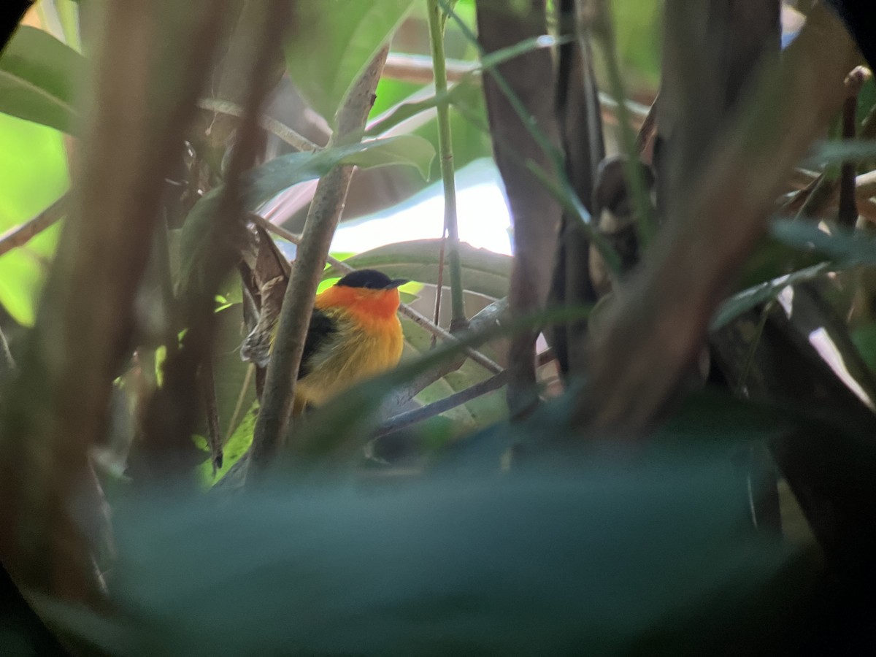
Q: Do you think the plant stem at x=311, y=277 or the branch at x=713, y=236 is closer to the camera? Answer in JSON.
A: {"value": "branch"}
Q: I want to know how far the green leaf at x=290, y=177 is from the camera. (Unit: metres) Answer in JSON.
A: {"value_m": 0.343}
Q: i need the depth for the point at x=761, y=201
(Unit: metres) Answer in JSON.
A: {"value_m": 0.260}
Q: Let me know the depth of the point at x=190, y=344. (Unit: metres) Answer in JSON.
A: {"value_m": 0.278}
Q: Please estimate how far the green leaf at x=290, y=177 lies from the branch at x=713, y=236. (Unit: metres) Answer in JSON.
A: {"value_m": 0.163}
Q: Pick the farther one: the point at x=122, y=117 or the point at x=519, y=1. Answer in JSON.
A: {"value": "point at x=519, y=1"}
